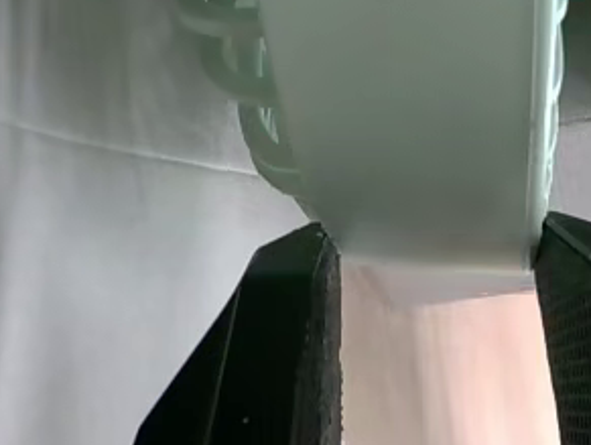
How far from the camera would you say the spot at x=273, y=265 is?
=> 8.0 cm, roughly.
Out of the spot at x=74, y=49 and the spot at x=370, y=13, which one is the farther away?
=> The spot at x=74, y=49 is the farther one.
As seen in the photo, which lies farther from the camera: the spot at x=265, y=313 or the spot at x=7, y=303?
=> The more distant is the spot at x=7, y=303.
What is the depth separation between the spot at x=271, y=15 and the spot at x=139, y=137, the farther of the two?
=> The spot at x=139, y=137 is farther by 6.3 cm.
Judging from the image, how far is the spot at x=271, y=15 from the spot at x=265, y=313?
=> Just about 2.7 cm.
